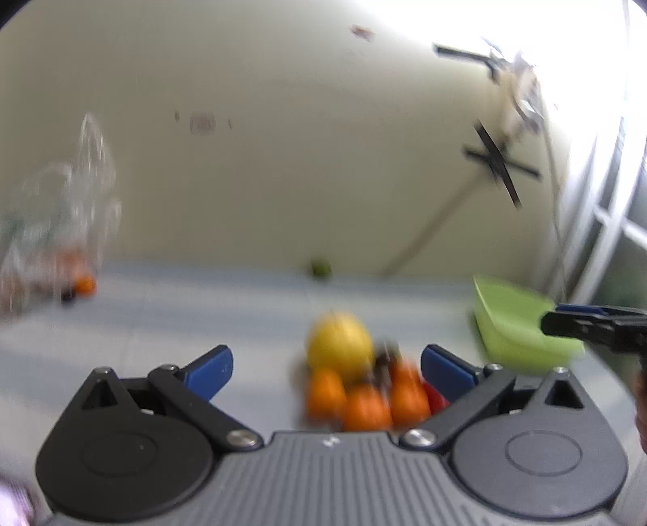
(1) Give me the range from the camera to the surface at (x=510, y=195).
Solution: 52.1 centimeters
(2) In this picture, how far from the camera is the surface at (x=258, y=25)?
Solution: 29.3 centimeters
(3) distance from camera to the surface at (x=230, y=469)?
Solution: 4.9 centimeters
